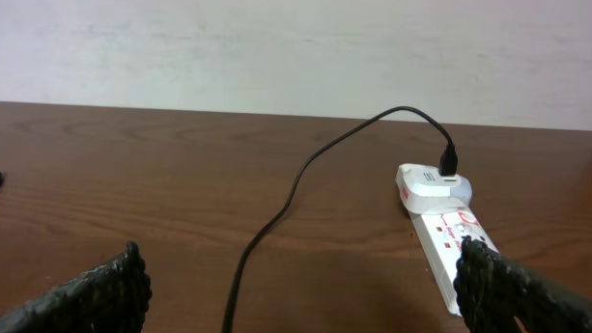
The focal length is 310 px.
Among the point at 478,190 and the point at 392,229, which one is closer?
the point at 392,229

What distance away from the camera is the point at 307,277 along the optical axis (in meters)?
0.291

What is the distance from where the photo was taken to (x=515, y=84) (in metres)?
0.569

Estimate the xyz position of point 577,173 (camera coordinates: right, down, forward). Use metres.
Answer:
(0.422, 0.010, 0.463)

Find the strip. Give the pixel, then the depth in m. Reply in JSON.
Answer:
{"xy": [444, 228], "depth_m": 0.314}

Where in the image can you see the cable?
[284,209]

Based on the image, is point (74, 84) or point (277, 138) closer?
point (277, 138)

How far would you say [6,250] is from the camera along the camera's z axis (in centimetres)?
31.3

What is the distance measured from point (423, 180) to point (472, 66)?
35.4cm

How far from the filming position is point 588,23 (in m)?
0.512

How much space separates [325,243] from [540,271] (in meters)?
0.210

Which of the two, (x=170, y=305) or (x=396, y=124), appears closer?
(x=170, y=305)

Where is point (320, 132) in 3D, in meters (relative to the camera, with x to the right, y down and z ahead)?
(0.042, -0.059, 0.547)

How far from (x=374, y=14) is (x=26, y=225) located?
0.564 metres

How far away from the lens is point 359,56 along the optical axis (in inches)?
21.91

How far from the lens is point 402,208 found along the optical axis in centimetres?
37.6

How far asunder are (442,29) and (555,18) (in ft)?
0.594

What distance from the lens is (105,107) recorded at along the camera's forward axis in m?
0.636

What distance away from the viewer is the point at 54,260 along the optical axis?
30.2cm
